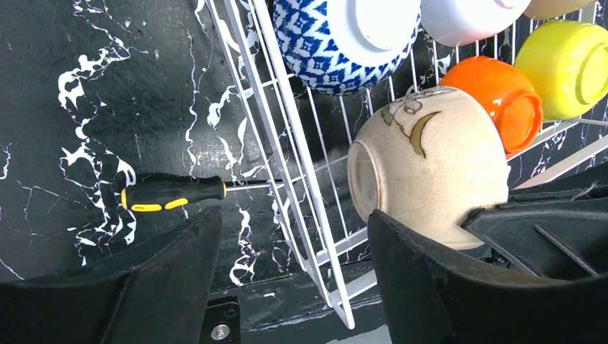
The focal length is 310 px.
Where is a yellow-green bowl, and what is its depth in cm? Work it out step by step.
Position in the image: (562, 56)
Opposite edges: (561, 20), (561, 120)
Size in pixels = 120 - 20 = 100 px
Real size ≈ 10.0 cm
Distance from the camera = focal length * real size / size in pixels = 310 * 10.0 / 100 = 31.0 cm
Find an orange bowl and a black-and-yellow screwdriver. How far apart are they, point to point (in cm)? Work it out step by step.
Orange bowl: pixel (495, 82), depth ≈ 26.8 cm
Black-and-yellow screwdriver: pixel (155, 195), depth ≈ 25.2 cm
Difference across the image ≈ 30.5 cm
Depth difference = 26.8 - 25.2 = 1.6 cm
Distance = sqrt(difference across the image^2 + depth difference^2) = sqrt(30.5^2 + 1.6^2) = 30.5 cm
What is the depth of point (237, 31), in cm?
16.2
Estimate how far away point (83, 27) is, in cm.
22.0
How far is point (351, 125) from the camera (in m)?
0.33
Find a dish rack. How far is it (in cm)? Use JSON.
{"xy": [363, 283], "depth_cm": 25.3}
